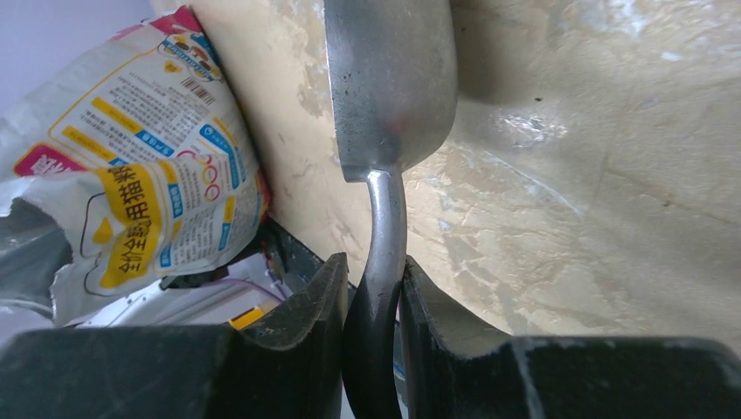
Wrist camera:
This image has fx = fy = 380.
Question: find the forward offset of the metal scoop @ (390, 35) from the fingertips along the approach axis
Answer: The metal scoop @ (390, 35) is 28mm ahead.

